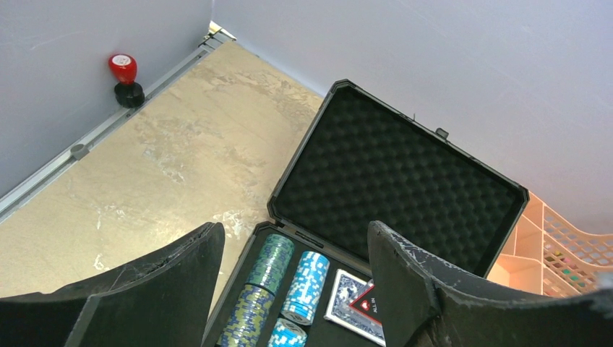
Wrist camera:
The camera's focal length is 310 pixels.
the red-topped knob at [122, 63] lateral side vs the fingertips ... left
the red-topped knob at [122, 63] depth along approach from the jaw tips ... 33.5 cm
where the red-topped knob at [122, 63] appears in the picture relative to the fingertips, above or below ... above
